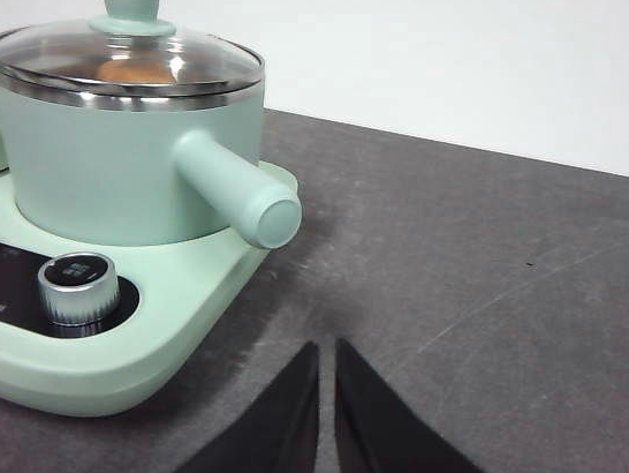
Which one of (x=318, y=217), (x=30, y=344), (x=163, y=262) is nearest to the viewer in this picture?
(x=30, y=344)

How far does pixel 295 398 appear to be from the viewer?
93mm

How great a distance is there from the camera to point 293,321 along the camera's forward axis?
34.5 cm

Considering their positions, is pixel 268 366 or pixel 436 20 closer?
pixel 268 366

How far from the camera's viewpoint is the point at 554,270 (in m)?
0.438

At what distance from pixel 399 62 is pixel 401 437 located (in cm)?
66.5

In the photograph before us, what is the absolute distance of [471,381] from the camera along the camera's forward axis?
1.028 feet

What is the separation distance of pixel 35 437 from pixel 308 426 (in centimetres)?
21.0

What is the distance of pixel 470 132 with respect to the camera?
69.6 centimetres

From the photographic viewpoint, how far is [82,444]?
9.84 inches

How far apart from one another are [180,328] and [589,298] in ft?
1.056

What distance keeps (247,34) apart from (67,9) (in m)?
0.272

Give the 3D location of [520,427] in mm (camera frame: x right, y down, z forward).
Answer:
(113, 105, 286)

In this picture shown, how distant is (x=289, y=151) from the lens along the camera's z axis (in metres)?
0.615

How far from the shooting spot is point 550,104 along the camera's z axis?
65.6 cm

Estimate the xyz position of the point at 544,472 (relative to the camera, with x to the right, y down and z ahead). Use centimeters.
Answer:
(11.6, 11.9, 26.2)

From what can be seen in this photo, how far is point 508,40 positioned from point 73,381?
0.619 metres

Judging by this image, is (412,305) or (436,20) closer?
(412,305)

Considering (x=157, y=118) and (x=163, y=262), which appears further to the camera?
(x=163, y=262)

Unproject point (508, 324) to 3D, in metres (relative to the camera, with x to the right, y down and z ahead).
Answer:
(0.137, 0.062, 0.366)

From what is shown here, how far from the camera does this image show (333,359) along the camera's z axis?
12.51 inches

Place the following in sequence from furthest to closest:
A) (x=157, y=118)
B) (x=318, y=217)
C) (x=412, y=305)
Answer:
(x=318, y=217), (x=412, y=305), (x=157, y=118)

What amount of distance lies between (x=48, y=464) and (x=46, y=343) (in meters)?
0.059
